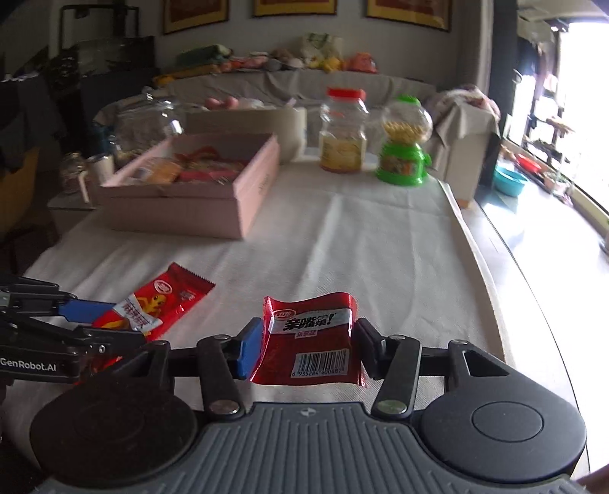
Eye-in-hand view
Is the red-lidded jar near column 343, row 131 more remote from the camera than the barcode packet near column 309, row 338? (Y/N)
Y
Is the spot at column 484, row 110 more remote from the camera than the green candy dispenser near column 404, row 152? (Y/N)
Y
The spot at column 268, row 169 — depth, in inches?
approximately 15.8 inches
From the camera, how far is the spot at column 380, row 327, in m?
approximately 0.222 meters
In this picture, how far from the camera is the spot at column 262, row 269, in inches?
approximately 10.8 inches
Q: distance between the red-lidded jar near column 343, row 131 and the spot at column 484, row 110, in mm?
approximately 1359 millimeters
